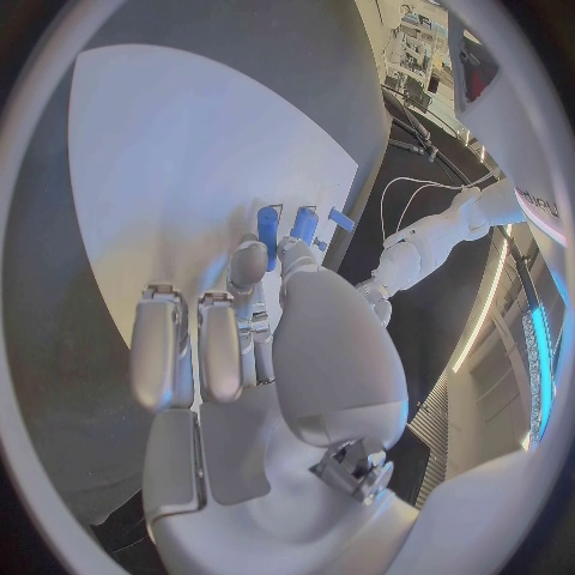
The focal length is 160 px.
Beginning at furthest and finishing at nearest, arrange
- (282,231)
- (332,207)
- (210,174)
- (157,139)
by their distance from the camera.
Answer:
(332,207) > (282,231) > (210,174) > (157,139)

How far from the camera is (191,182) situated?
0.071 metres

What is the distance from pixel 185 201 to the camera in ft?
0.241

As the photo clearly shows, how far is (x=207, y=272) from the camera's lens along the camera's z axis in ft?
0.369

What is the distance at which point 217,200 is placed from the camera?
0.090 metres

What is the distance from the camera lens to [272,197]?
0.129 m

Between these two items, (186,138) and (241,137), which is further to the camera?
(241,137)

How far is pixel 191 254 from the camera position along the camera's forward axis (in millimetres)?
93

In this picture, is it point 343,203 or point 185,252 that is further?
point 343,203

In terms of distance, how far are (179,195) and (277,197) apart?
0.085 metres

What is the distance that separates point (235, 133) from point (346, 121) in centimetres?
18.8

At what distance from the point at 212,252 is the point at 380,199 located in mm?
755

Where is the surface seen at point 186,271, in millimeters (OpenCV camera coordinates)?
(-63, -9, 95)

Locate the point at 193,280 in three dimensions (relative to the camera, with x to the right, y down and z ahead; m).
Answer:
(-0.063, -0.004, 0.105)

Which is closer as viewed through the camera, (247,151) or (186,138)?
(186,138)

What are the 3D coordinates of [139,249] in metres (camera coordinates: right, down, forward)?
(-0.073, -0.016, 0.063)

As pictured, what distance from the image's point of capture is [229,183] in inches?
3.58

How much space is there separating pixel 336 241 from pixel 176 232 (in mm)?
433

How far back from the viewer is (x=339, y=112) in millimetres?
145

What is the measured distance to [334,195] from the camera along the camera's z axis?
247 millimetres

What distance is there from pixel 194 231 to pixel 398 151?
2.657 ft

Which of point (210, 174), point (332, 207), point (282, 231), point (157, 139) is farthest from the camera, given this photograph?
point (332, 207)
